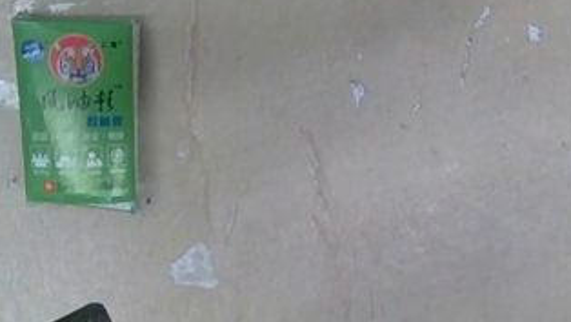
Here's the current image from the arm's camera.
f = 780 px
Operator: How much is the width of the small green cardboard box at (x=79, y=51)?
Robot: approx. 3.3 centimetres
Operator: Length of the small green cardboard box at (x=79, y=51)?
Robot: approx. 5.6 centimetres
